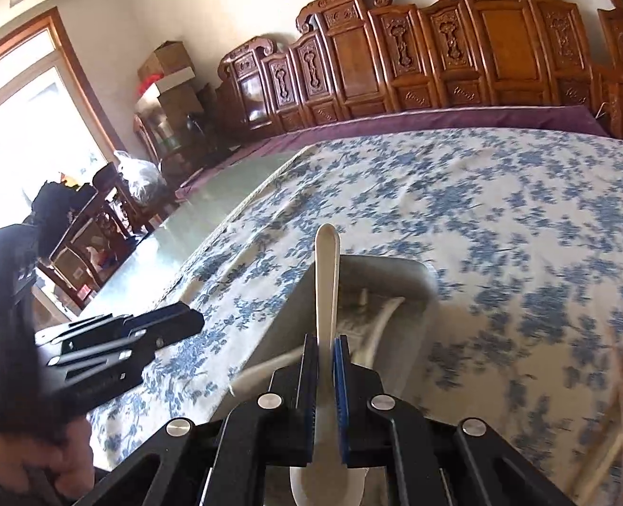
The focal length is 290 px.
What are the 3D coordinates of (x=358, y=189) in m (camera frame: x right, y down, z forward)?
(0.077, -0.106, 0.473)

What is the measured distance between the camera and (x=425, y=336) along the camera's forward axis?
0.229 meters

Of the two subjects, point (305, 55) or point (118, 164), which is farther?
point (118, 164)

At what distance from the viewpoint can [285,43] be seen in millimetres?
1326

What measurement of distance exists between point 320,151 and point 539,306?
0.605m

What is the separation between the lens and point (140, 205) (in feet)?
5.323

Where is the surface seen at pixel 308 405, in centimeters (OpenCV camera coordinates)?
(-0.1, 4.4, 7.8)

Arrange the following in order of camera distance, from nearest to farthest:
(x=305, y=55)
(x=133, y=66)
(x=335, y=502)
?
(x=335, y=502) → (x=305, y=55) → (x=133, y=66)

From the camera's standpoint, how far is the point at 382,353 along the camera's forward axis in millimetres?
233

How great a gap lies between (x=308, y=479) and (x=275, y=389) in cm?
4.7

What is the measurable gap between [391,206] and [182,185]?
4.940 feet

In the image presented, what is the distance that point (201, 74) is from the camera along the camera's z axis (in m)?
1.751

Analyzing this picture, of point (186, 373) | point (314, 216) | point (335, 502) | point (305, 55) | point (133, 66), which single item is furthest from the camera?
point (133, 66)

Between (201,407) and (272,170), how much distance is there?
1.986ft

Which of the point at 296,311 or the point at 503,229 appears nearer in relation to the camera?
the point at 296,311

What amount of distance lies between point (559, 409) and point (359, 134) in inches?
43.31

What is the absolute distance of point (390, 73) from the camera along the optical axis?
1.093 m

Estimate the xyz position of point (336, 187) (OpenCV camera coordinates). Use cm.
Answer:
(4.3, -11.7, 51.2)

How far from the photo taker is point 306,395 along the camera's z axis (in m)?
0.081

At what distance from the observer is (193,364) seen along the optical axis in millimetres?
314

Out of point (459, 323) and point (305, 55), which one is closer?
point (459, 323)

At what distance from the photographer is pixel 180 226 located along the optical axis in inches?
28.37

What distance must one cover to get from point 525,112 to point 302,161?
0.817 meters
